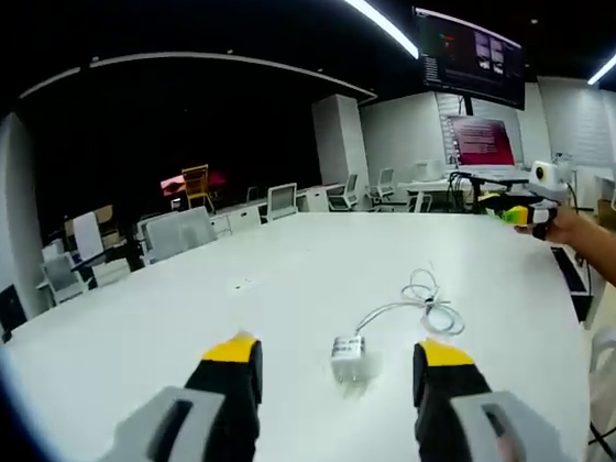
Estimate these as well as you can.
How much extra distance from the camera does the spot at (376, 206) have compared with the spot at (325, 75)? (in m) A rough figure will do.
1.2
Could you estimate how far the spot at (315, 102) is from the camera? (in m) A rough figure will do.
4.1
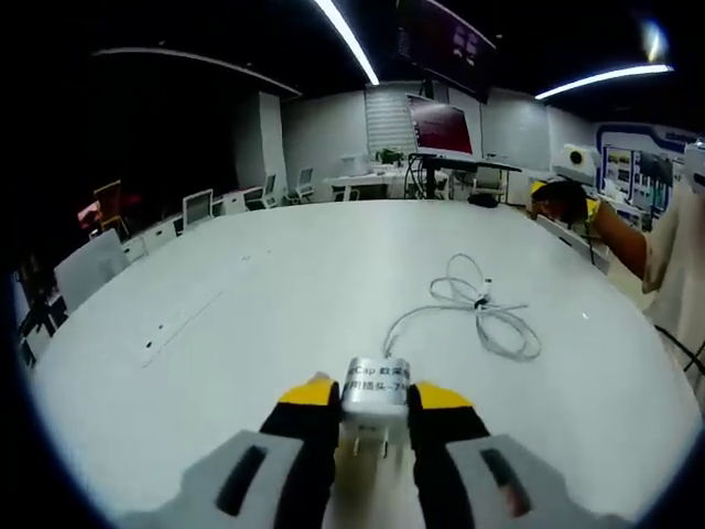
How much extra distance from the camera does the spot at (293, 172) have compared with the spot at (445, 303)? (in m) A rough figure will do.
4.0
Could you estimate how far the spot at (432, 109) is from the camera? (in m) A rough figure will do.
0.7
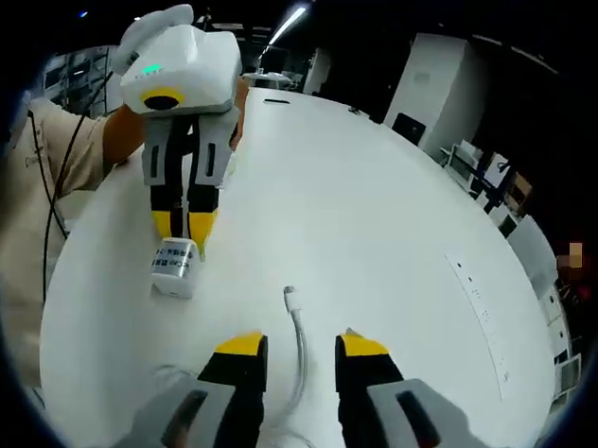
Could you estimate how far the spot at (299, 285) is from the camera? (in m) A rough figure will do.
0.2
